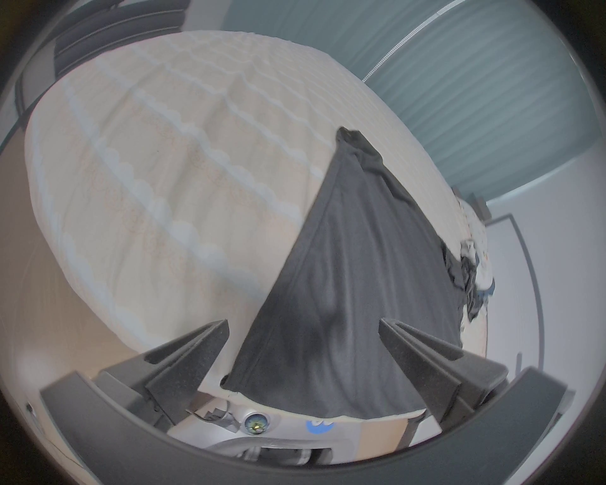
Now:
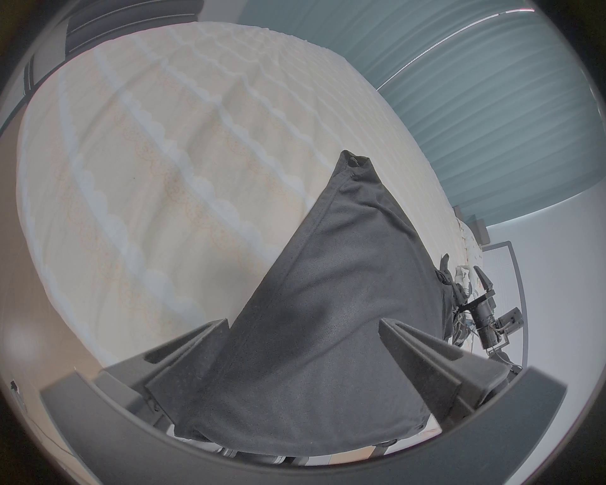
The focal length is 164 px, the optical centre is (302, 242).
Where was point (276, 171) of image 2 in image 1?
[281, 146]
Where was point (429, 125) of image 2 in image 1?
[417, 110]
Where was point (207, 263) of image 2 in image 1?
[229, 215]
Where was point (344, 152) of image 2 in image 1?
[340, 130]
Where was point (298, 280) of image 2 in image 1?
[312, 231]
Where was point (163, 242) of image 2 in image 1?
[188, 198]
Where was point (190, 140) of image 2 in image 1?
[205, 122]
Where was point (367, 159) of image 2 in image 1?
[360, 133]
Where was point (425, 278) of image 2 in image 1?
[431, 246]
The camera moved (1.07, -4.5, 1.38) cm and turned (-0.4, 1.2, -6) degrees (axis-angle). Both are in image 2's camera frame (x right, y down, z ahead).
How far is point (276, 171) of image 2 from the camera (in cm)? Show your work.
Match in image 1: (281, 146)
Lens distortion: too large to triangulate
Depth by eye ≈ 16.5 cm
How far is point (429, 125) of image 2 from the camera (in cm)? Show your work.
Match in image 1: (417, 110)
Lens distortion: too large to triangulate
Depth by eye ≈ 94.1 cm
